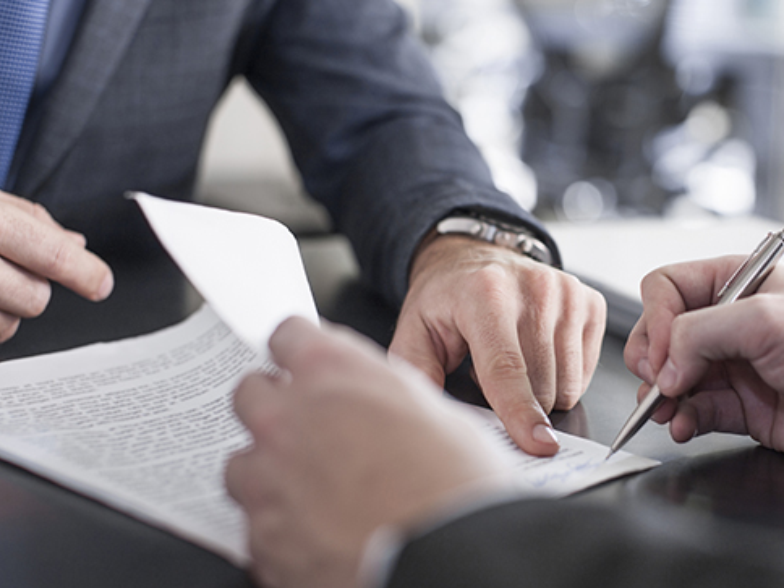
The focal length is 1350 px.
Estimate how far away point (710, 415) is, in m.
0.70
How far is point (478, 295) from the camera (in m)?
0.74
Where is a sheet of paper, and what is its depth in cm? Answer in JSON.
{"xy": [235, 264], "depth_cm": 61.7}
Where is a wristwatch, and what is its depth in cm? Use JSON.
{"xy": [496, 234], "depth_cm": 88.2}
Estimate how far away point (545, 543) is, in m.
0.46
